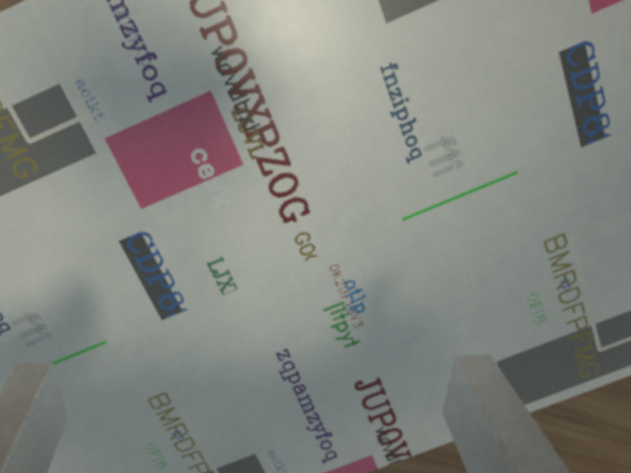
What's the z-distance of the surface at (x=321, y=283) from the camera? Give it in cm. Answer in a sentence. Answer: Seen from the camera, the surface at (x=321, y=283) lies at a depth of 18.5 cm.
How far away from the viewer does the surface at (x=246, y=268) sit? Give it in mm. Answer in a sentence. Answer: Along the camera's viewing axis, the surface at (x=246, y=268) is 178 mm out.
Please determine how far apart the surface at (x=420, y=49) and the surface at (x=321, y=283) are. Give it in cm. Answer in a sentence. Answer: distance from the surface at (x=420, y=49) to the surface at (x=321, y=283) is roughly 8.5 cm
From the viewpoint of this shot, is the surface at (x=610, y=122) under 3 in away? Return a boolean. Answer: false
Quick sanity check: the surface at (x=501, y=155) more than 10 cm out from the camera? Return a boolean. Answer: true
